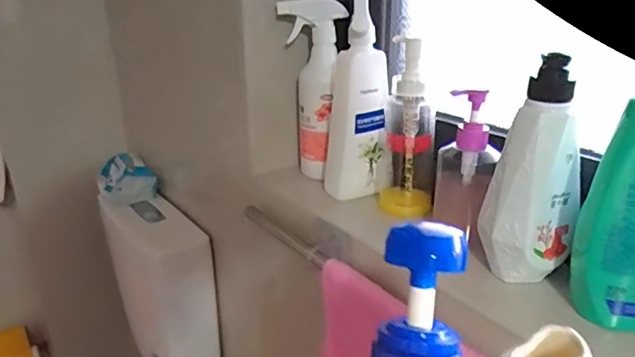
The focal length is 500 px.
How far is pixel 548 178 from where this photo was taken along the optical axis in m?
0.41

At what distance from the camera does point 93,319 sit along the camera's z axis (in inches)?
61.10

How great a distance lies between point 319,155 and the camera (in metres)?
0.66

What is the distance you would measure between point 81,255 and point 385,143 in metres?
1.27

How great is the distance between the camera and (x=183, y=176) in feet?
3.30

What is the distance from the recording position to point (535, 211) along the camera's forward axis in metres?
0.41

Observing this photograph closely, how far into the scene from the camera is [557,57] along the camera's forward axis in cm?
40.1

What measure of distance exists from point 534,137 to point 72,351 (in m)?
1.53

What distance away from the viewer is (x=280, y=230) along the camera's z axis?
0.71m

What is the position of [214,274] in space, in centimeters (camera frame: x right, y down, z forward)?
(-18.8, 17.6, 91.1)

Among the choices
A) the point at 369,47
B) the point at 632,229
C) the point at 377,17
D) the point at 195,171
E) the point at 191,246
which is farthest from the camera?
the point at 195,171

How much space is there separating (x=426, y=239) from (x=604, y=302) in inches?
11.09

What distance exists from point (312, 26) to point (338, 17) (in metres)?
0.04

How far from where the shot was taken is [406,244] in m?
0.20

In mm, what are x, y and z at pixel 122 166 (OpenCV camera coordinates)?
(-394, -23, 1011)

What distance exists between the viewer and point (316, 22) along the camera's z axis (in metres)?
0.64

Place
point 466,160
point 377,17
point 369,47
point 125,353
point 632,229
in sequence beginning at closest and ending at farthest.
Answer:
1. point 632,229
2. point 466,160
3. point 369,47
4. point 377,17
5. point 125,353

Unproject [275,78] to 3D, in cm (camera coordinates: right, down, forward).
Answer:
(-5.7, -13.8, 69.0)

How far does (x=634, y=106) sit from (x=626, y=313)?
0.16 m

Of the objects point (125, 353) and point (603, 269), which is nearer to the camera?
point (603, 269)

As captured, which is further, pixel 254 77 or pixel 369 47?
pixel 254 77

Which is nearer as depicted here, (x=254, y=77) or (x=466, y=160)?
(x=466, y=160)

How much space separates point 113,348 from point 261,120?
1178 millimetres
